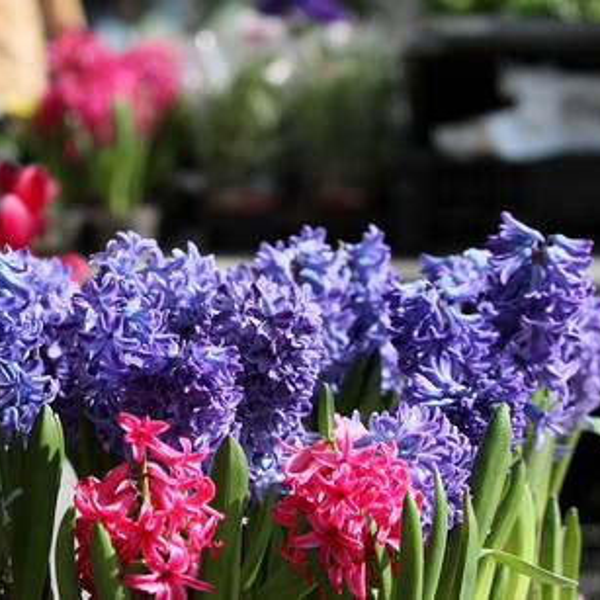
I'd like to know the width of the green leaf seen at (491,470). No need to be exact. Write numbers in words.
Two centimetres

